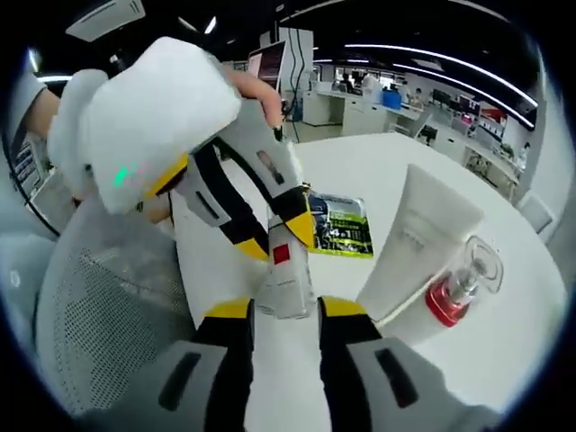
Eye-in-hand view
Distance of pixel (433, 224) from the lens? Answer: 3.6 inches
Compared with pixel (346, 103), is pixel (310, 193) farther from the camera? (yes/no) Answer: no
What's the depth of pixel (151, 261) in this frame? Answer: 9.7 inches
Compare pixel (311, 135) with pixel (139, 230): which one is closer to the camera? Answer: pixel (139, 230)
